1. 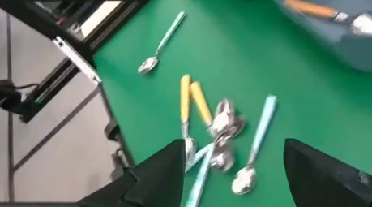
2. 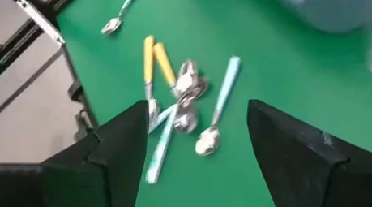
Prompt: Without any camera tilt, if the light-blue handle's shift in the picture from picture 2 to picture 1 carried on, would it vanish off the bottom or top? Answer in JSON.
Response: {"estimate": "bottom"}

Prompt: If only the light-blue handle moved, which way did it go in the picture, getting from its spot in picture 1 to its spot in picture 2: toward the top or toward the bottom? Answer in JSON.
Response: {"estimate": "toward the top"}

